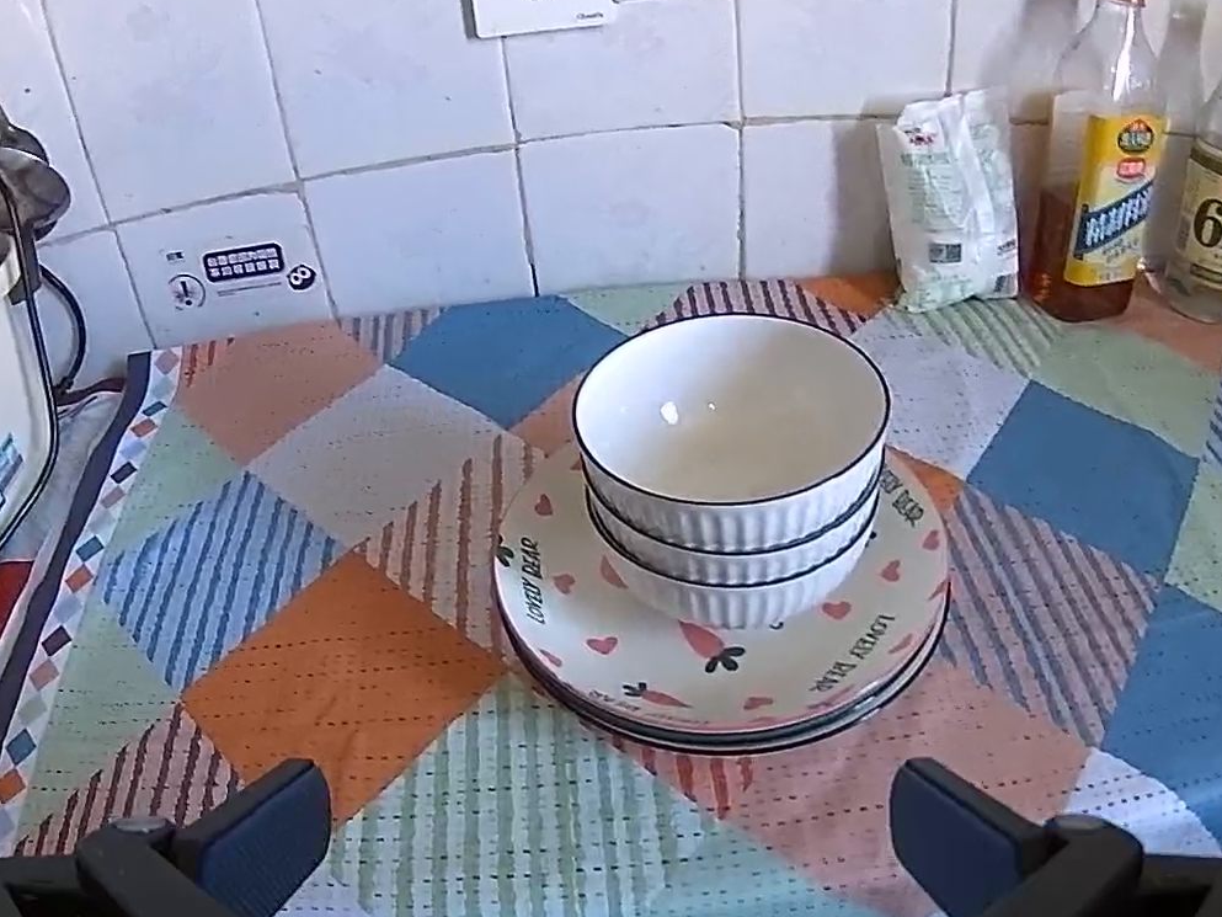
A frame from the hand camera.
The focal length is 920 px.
### To head to the bowls @ x=732, y=473, should the stacked plates @ x=720, y=657 move down or up in the image?
Up

### Is the bowls @ x=732, y=473 wider than 5 centimetres across? (Y/N)
Y

